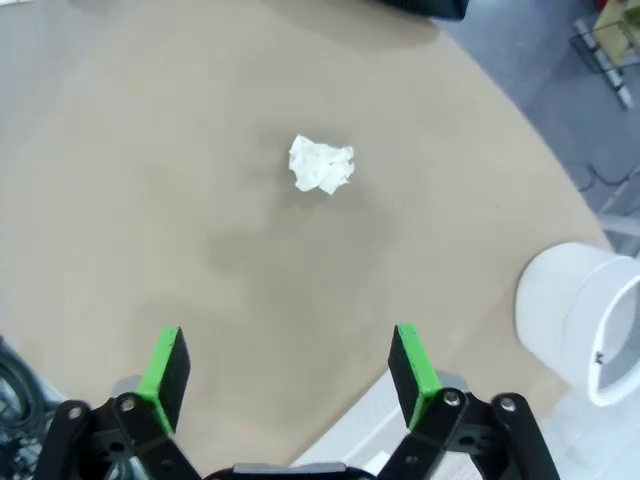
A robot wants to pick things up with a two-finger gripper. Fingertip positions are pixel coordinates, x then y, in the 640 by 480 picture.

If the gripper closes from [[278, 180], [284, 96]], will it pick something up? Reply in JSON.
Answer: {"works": false, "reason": "misses"}

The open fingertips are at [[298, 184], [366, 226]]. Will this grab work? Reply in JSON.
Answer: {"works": false, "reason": "finger_hits_object"}

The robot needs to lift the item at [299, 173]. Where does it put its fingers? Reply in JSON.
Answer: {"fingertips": [[284, 141], [351, 187]]}

